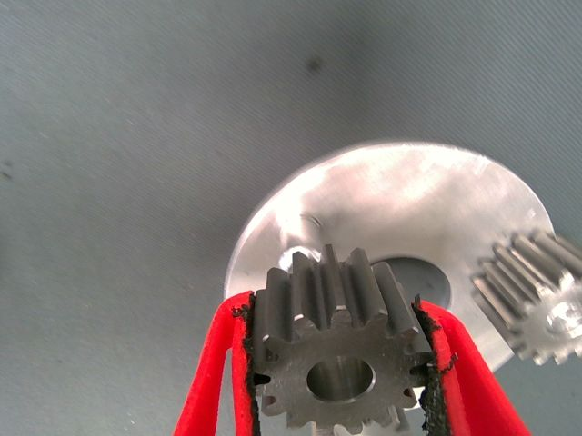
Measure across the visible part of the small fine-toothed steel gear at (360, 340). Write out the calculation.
Physical span ≈ 3.9 cm
Endpoints: (254, 332), (429, 346)
Span in the image = √((429 − 254)² + (346 − 332)²) = 176 px
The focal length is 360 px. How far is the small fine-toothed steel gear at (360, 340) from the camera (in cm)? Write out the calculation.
Depth = focal length × physical span / span in the image = 360 × 3.9 / 176 = 8.0 cm
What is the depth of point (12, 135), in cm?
11.8
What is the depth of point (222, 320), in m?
0.083
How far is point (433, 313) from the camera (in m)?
0.084
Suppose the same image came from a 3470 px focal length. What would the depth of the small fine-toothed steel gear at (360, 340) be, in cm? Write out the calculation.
Depth = focal length × physical span / span in the image = 3470 × 3.9 / 176 = 76.9 cm
